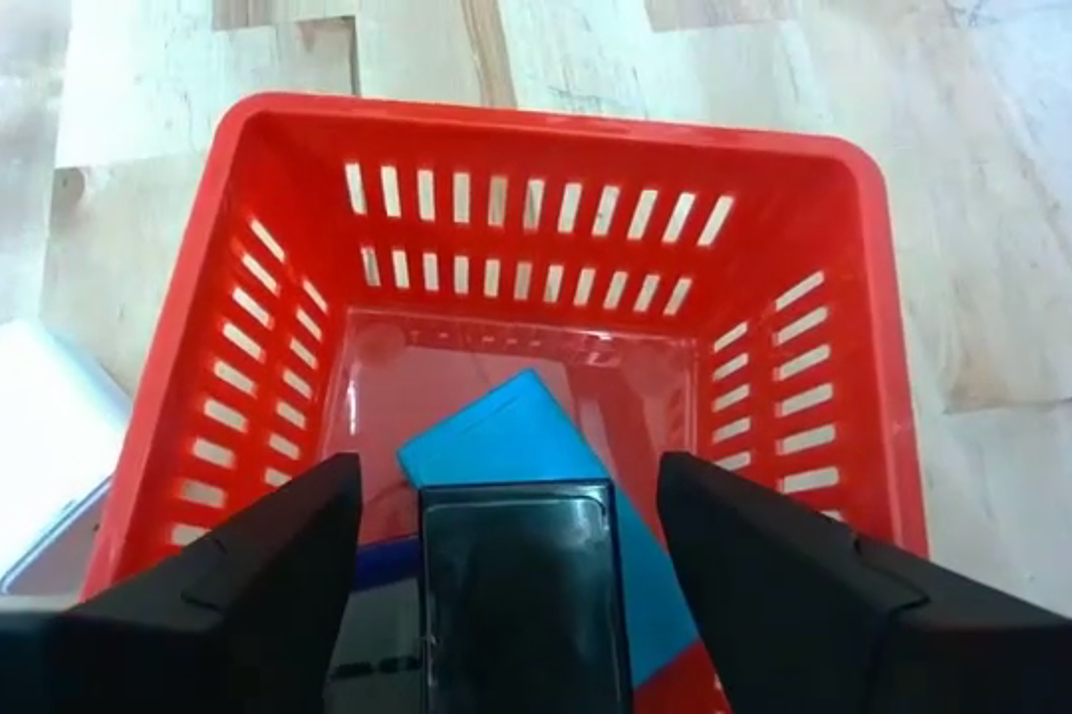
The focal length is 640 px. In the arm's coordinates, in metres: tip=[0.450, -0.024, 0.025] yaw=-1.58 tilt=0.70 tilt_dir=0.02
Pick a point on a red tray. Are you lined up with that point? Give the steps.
Red tray: pixel (215, 357)
Going straight down, the gripper lands at: (515, 474)
Offset right in the image ≈ -0.050 m
Offset up in the image ≈ 0.018 m
Image right, in the arm's axes = (cos(yaw), sin(yaw)) = (cos(-1.58), sin(-1.58)) = (-0.009, -1.000)
Image up, in the arm's axes = (-sin(yaw), cos(yaw)) = (1.000, -0.009)
Move = offset right · image right + offset up · image up = -0.050 · (-0.009, -1.000) + 0.018 · (1.000, -0.009) = (0.018, 0.050) m
New position = tip + move = (0.450, -0.024) + (0.018, 0.050) = (0.468, 0.026) m
Length of the move = √(0.018² + 0.050²) = 0.053 m
Lined up (within 0.02 m)? 0.053 ≥ 0.02, so no
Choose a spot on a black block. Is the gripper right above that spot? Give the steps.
Black block: pixel (521, 578)
Going straight down, the gripper lands at: (515, 474)
Offset right in the image ≈ 0.000 m
Offset up in the image ≈ -0.017 m
Image right, in the arm's axes = (cos(yaw), sin(yaw)) = (cos(-1.58), sin(-1.58)) = (-0.009, -1.000)
Image up, in the arm's axes = (-sin(yaw), cos(yaw)) = (1.000, -0.009)
Move = offset right · image right + offset up · image up = 0.000 · (-0.009, -1.000) + (-0.017) · (1.000, -0.009) = (-0.017, 0.000) m
New position = tip + move = (0.450, -0.024) + (-0.017, 0.000) = (0.433, -0.024) m
Length of the move = √((-0.017)² + 0.000²) = 0.017 m
Lined up (within 0.02 m)? 0.017 < 0.02, so yes
